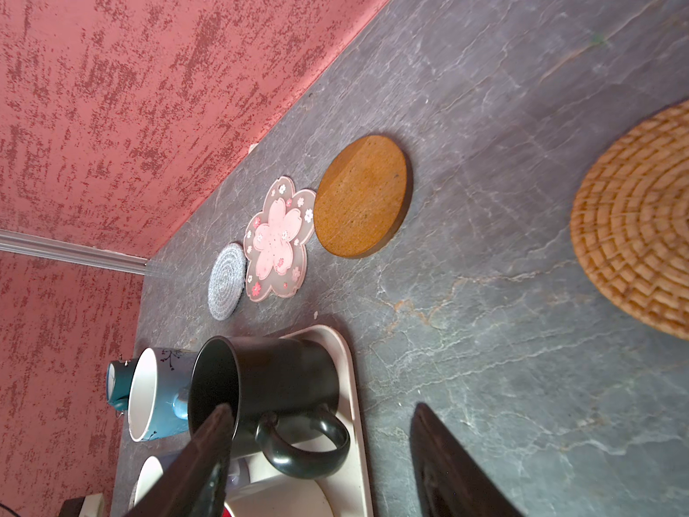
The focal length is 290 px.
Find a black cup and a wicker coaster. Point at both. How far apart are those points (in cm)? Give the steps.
Black cup: at (279, 386), depth ≈ 21.4 cm
Wicker coaster: at (666, 217), depth ≈ 13.7 cm
Gap in the image plane ≈ 21.7 cm
Depth gap = 21.4 - 13.7 = 7.7 cm
Distance = sqrt(gap in the image plane^2 + depth gap^2) = sqrt(21.7^2 + 7.7^2) = 23.0 cm
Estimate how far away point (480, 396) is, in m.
0.179
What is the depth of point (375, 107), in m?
0.295
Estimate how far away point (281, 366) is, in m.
0.223
